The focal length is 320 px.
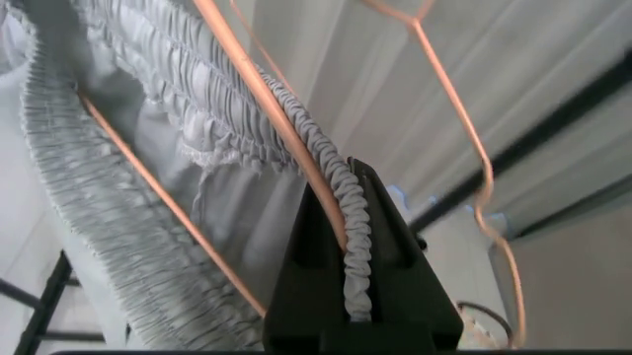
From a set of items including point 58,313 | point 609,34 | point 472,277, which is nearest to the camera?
point 609,34

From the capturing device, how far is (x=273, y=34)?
853 mm

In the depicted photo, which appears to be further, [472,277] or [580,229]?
[472,277]

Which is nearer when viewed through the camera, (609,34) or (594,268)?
(609,34)

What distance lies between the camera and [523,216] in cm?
144.9

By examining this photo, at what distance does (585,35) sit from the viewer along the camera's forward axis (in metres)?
0.744

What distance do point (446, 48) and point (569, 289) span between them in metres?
0.945

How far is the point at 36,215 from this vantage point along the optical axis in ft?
3.278

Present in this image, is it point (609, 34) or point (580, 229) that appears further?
point (580, 229)

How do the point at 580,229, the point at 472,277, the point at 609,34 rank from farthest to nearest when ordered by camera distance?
the point at 472,277 → the point at 580,229 → the point at 609,34

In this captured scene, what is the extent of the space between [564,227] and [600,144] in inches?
12.91

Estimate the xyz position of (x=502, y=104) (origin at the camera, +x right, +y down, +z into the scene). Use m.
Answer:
(0.548, -0.218, 0.928)

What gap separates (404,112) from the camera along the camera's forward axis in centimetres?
103.7

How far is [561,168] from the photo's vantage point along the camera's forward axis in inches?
44.82

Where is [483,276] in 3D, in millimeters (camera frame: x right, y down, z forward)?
(720, 416, 1355)

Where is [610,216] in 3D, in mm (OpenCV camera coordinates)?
(977, 124, 1043)

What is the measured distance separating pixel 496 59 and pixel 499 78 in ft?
0.213

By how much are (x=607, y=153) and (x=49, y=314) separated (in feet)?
5.794

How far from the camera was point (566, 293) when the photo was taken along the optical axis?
43.61 inches

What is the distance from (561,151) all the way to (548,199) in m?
0.336

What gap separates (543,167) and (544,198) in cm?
24.8

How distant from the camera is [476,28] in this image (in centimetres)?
78.4

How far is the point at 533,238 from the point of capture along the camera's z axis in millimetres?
1270
